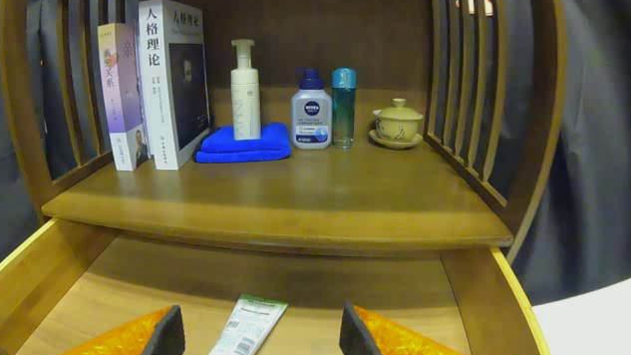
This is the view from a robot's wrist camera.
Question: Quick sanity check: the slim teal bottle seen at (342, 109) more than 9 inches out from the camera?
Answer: yep

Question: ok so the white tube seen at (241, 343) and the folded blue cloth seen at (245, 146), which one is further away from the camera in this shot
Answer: the folded blue cloth

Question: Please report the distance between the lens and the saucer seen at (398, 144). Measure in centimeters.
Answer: 50.5 centimeters

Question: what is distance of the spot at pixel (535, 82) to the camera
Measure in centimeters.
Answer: 23.0 centimeters

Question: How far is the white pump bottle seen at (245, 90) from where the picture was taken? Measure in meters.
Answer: 0.467 meters

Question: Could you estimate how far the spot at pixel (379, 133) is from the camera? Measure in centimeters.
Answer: 52.1 centimeters

